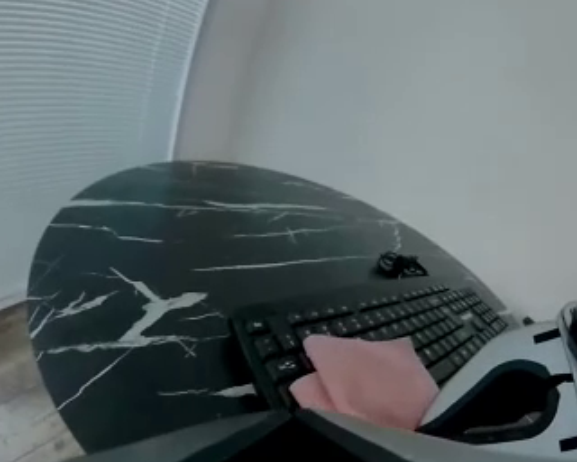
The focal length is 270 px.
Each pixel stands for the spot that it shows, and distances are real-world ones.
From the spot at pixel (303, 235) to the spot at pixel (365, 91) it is 789 mm.
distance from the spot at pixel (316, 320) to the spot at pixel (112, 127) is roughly 1110 mm
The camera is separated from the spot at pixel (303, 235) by 430 mm.
